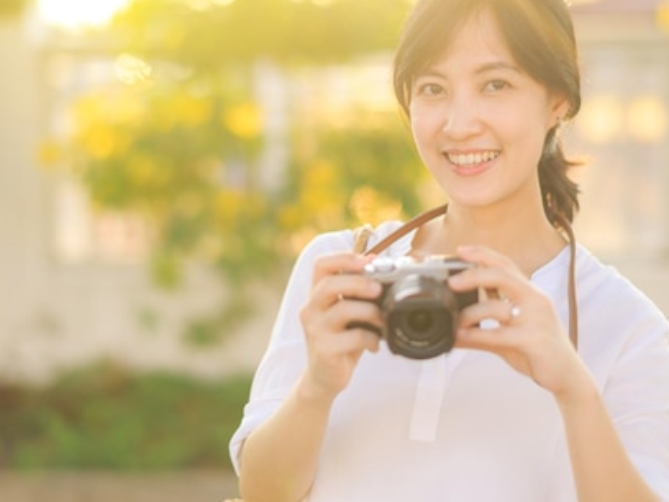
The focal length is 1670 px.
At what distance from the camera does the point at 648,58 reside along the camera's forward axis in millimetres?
7370

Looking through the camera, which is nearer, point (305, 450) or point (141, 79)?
point (305, 450)

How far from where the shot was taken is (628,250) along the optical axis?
24.4 ft

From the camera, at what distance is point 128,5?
7.28 meters

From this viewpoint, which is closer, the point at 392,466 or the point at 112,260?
the point at 392,466

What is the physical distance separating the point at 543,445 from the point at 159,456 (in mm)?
4454

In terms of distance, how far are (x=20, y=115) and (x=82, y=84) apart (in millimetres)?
313

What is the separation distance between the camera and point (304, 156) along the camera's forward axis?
7.22 meters

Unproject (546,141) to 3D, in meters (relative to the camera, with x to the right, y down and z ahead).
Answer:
(0.31, -0.16, 2.44)

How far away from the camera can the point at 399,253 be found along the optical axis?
2328 mm

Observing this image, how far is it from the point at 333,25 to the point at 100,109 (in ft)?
3.54

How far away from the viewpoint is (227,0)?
729 cm

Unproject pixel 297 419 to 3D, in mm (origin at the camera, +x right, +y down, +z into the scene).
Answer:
(-46, 210, 2089)

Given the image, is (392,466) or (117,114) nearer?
(392,466)

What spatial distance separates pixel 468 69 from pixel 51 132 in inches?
220

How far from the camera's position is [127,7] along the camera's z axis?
729cm

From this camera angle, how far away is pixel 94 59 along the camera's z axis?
7.54 meters

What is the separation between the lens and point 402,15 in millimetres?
7238

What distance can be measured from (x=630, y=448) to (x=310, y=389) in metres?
0.41

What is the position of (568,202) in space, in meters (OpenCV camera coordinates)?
(0.35, -0.07, 2.46)

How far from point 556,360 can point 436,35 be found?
493mm
